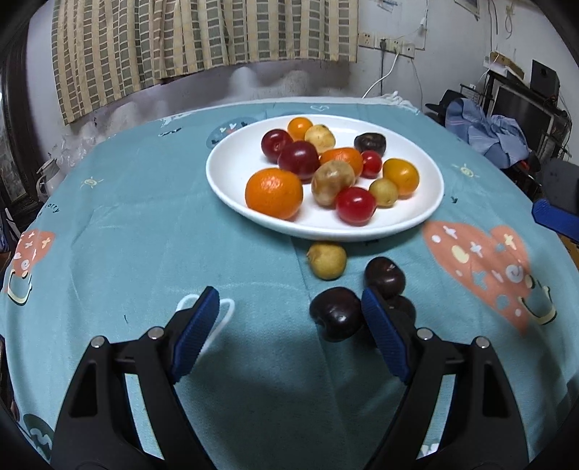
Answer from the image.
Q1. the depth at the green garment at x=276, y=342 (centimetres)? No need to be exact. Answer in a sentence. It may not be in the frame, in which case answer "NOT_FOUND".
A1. NOT_FOUND

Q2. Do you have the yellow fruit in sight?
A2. Yes

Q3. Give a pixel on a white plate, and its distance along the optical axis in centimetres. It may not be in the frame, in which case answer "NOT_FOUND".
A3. x=231, y=177, 22 centimeters

